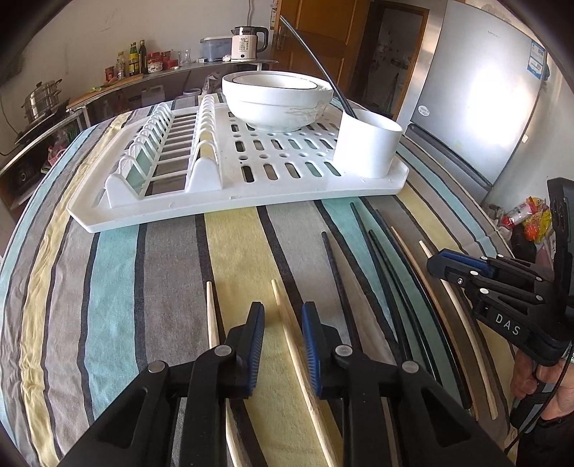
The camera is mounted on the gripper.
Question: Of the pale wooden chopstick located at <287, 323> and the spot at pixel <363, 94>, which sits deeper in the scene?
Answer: the spot at pixel <363, 94>

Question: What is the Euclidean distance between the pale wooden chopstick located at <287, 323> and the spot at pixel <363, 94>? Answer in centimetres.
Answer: 363.8 cm

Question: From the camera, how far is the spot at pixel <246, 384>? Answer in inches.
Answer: 2.6 in

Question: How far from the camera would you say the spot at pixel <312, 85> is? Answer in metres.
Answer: 0.247 m

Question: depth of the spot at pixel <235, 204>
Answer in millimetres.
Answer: 168 mm

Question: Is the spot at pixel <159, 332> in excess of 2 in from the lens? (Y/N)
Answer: Y

